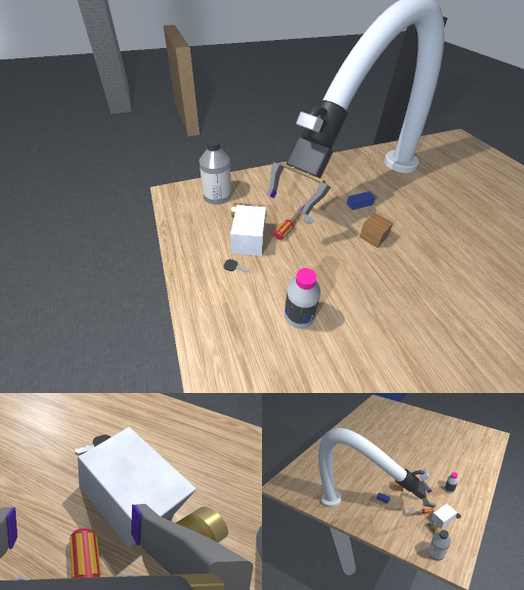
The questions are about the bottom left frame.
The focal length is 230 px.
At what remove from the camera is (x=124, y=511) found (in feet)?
0.620

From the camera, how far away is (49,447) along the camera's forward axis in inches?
10.66

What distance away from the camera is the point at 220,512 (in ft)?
0.889

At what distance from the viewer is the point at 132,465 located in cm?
20.9

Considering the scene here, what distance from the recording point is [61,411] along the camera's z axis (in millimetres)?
300

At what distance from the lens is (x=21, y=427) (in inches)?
10.91

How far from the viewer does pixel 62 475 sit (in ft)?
0.842

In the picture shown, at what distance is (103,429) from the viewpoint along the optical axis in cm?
29.6
